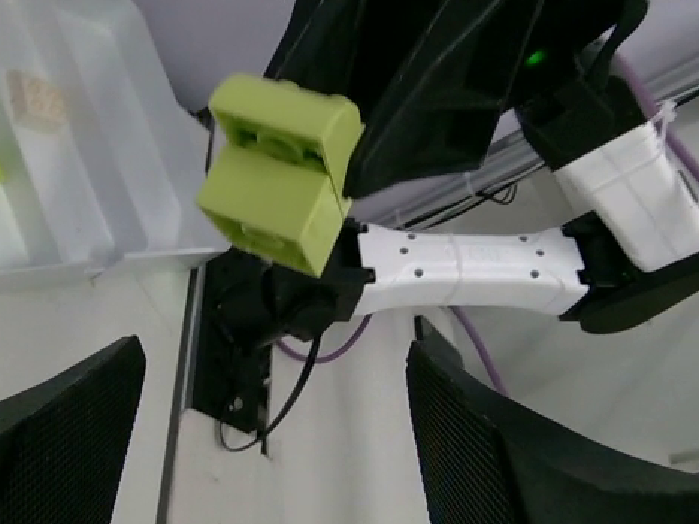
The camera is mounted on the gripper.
(1) I'd like to know the width of the lime green lego located at (272,194). I need it in cm.
Solution: 3.5 centimetres
(2) Depth-wise, the lime green lego located at (272,194) or the white tray located at (96,194): which comes first?
Solution: the lime green lego
(3) What distance separates the white tray located at (96,194) from the lime green lego located at (272,194)? I need it in cm.
Solution: 36.2 centimetres
